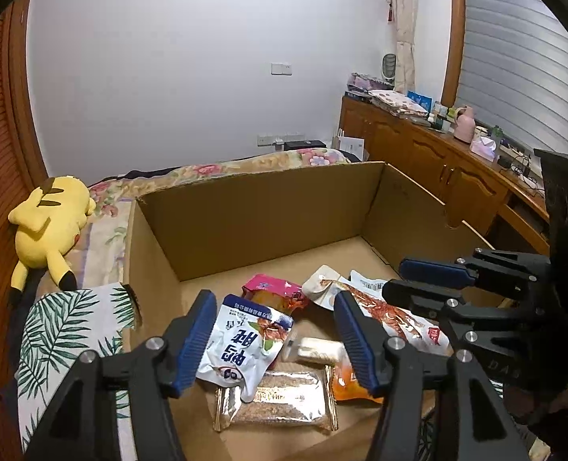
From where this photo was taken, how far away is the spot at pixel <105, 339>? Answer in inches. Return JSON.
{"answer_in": 7.5}
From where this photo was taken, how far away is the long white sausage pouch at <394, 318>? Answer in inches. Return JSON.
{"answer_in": 8.5}
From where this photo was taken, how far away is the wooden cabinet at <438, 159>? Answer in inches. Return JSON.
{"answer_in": 47.3}
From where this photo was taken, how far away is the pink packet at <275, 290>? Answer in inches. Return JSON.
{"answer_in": 9.8}
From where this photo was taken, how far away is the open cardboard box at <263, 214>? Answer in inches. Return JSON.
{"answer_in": 10.3}
